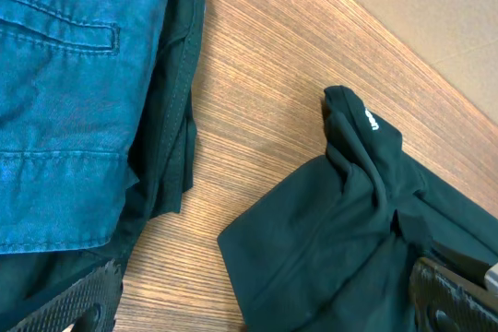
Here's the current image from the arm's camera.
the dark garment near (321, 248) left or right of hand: Right.
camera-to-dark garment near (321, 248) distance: 0.27 meters.
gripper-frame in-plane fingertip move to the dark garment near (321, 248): 0.05 meters to the right; 0.11 meters down.
